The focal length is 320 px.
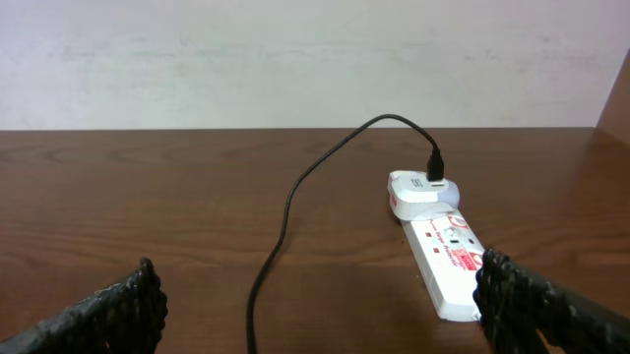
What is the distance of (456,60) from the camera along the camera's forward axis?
1.862ft

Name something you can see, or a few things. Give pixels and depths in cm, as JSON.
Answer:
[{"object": "socket", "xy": [448, 265], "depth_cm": 29.0}]

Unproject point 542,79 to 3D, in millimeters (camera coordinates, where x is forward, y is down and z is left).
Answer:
(584, -179, -427)

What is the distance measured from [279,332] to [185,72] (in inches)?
19.18

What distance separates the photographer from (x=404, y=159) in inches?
20.40

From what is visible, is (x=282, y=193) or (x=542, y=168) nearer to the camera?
(x=282, y=193)

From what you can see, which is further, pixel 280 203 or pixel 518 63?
pixel 518 63

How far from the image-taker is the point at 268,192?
442 mm

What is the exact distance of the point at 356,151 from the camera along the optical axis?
54.3cm

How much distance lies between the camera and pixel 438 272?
0.933 feet

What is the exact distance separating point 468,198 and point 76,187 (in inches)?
21.68

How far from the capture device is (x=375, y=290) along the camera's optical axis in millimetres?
302

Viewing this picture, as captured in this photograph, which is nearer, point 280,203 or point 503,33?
point 280,203

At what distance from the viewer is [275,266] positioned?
1.076 feet

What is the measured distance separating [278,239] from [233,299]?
8.8cm

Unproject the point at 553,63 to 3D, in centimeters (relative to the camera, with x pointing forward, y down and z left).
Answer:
(57.0, -20.3, -43.6)

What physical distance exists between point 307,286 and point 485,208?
257 mm

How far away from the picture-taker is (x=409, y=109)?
0.614m
